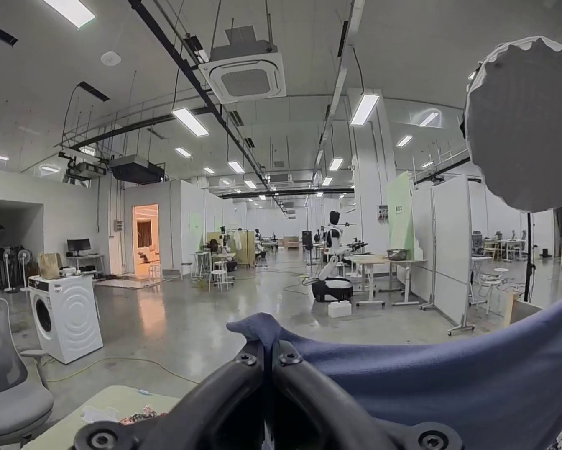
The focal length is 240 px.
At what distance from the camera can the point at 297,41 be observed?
4.146 meters

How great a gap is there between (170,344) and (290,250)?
565.6 centimetres

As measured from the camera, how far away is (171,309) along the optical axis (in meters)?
3.669

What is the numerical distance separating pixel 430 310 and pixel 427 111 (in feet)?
21.354

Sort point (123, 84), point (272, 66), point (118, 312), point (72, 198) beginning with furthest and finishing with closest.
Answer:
point (72, 198)
point (123, 84)
point (118, 312)
point (272, 66)

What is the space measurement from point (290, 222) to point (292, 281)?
2564 mm

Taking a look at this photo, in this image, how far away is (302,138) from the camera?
836.9 centimetres

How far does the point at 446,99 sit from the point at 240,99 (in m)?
6.540

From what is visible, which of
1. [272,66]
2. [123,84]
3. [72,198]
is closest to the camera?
[272,66]

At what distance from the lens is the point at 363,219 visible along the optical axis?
5.861 meters

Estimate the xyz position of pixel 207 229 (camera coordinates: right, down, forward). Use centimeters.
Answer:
(-247.7, 14.0, 776.1)

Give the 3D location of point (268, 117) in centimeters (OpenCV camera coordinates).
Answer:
(-38.6, -351.7, 729.2)

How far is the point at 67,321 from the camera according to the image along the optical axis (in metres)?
1.509

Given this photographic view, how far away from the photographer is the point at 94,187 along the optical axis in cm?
634.8

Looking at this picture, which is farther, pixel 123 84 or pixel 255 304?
pixel 123 84

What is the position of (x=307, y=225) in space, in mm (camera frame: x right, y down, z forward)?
(892, 9, 7803)

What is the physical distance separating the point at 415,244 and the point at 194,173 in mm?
7397

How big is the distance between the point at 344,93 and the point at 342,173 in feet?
8.888

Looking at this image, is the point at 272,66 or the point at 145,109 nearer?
the point at 272,66

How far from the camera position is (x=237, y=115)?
7.092 metres

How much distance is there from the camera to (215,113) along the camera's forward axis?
428.1 centimetres

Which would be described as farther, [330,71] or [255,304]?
[330,71]

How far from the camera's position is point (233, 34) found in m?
3.788
